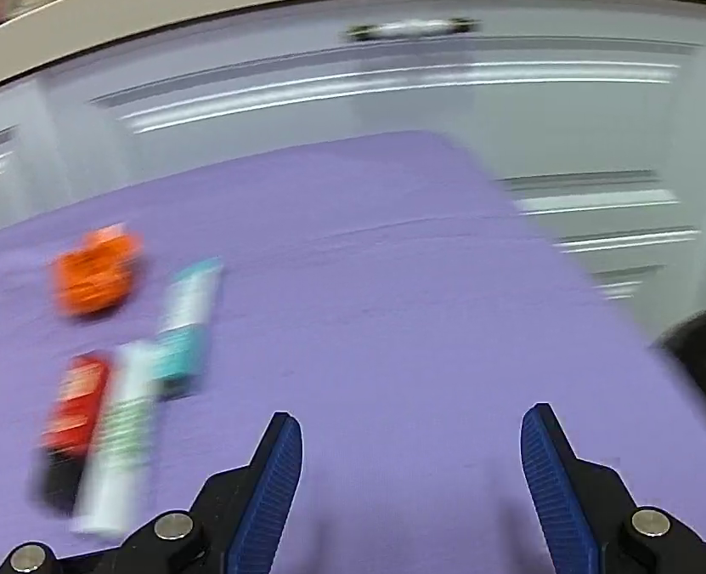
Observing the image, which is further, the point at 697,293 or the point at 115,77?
the point at 697,293

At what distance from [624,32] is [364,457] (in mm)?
502

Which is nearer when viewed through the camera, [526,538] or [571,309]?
[526,538]

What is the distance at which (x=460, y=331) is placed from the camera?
0.22 meters

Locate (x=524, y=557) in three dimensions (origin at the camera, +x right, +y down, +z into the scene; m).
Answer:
(0.050, 0.082, 0.136)

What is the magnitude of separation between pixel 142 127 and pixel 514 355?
46.5cm

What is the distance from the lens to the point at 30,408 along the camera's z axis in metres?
0.22

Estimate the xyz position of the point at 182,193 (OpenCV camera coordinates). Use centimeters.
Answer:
(-12.9, -7.0, 37.5)

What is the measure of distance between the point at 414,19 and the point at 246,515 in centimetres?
46.8

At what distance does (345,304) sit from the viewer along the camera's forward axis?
24.4 cm

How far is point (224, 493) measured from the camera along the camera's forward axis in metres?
0.09

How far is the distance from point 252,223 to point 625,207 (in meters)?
0.48

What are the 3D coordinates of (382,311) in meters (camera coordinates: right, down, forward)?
(0.013, 0.011, 0.237)

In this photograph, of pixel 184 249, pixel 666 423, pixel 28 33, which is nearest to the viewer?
pixel 666 423

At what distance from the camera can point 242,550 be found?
7.7cm

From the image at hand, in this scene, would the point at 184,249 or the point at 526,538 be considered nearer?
the point at 526,538

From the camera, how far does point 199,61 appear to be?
18.30 inches

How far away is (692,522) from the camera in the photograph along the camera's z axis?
130 millimetres

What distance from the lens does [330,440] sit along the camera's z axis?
0.18m

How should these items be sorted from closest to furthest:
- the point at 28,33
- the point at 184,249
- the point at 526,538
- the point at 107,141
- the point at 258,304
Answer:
1. the point at 526,538
2. the point at 258,304
3. the point at 184,249
4. the point at 28,33
5. the point at 107,141

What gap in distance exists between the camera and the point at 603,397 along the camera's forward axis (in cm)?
17.9

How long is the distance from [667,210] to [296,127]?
0.47 m

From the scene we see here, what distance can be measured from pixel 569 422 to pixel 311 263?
156 millimetres
